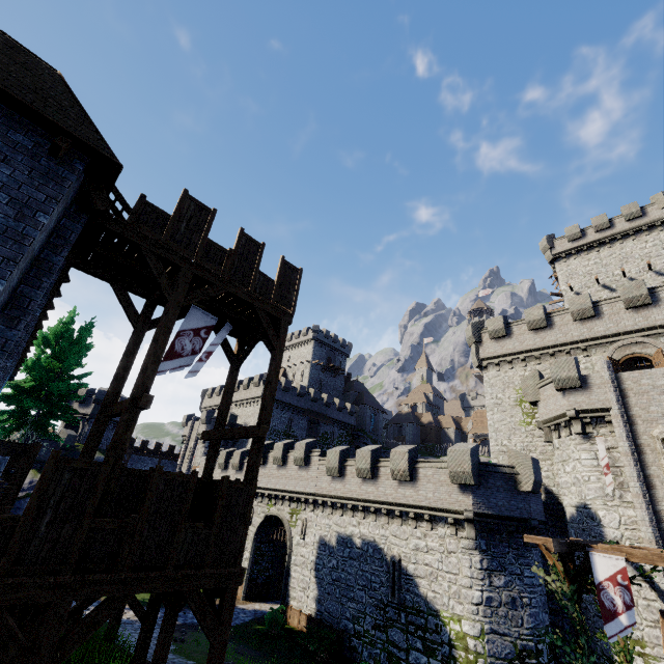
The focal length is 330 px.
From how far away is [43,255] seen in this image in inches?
297

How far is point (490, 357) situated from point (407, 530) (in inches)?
608

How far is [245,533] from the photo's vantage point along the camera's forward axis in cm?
933

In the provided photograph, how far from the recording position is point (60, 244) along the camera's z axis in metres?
7.84

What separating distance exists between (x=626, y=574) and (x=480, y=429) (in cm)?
5957

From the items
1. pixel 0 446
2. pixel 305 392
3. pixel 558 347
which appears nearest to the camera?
pixel 0 446

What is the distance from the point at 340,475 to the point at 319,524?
4186 millimetres

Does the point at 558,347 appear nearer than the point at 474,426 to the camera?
Yes

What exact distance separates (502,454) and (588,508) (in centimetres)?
682

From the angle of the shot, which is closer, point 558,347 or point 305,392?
point 558,347

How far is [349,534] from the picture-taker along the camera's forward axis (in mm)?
22797

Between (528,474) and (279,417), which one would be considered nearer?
(528,474)

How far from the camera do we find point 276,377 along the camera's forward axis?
1146 cm

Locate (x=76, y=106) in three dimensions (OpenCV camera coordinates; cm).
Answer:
(-591, -521, 767)

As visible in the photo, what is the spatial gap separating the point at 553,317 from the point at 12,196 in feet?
99.6

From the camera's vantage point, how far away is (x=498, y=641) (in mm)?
15711

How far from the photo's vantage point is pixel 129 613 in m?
21.8

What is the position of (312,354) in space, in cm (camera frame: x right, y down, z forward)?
(-376, 437, 6506)

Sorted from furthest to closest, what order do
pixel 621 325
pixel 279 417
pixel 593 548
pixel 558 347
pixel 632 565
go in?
pixel 279 417, pixel 558 347, pixel 621 325, pixel 632 565, pixel 593 548

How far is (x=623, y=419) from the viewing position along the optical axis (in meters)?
17.9

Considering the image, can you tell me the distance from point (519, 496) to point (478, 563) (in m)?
4.10

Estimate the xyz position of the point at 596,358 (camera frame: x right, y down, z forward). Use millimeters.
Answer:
(18416, 1845, 23156)

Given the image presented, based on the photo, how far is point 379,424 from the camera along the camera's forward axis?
65000 mm
